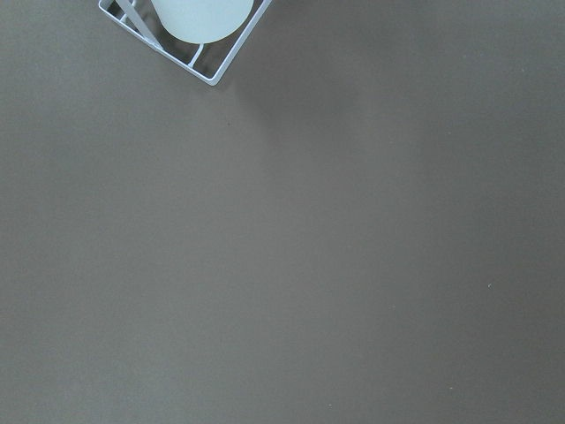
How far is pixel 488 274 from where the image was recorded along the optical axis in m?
0.380

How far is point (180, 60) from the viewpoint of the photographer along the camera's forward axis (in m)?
0.378

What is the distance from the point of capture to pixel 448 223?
1.254ft

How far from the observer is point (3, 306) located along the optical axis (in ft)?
1.269

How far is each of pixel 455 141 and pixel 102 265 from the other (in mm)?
351

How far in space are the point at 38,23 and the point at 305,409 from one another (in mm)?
445

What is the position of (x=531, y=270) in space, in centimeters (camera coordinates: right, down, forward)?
(23.0, 5.2, 38.0)

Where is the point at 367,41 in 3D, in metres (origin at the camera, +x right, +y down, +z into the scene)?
(0.080, -0.162, 0.387)

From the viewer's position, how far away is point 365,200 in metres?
0.384

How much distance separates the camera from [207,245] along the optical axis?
1.265 feet

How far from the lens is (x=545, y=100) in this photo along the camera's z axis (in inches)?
15.07

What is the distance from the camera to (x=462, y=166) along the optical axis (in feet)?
1.257

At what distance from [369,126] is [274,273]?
0.164 m

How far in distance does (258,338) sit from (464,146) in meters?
0.263

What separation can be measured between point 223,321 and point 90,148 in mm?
206

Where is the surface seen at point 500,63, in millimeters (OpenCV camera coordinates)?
(205, -142, 384)

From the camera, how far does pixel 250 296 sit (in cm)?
38.4
